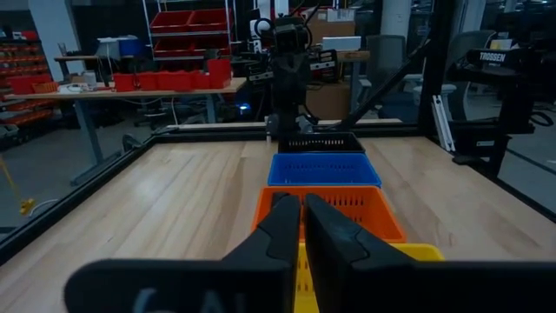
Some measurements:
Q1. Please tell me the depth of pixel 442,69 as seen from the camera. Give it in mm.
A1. About 702 mm.

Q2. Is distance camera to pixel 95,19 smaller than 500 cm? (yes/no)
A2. Yes.

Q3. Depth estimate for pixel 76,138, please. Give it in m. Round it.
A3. 3.65 m, roughly.

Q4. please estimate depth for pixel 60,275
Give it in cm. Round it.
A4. Its depth is about 33 cm.

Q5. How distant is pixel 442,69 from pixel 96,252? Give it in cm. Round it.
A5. 81 cm or so.

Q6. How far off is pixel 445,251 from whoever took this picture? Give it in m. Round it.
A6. I'd say 0.34 m.

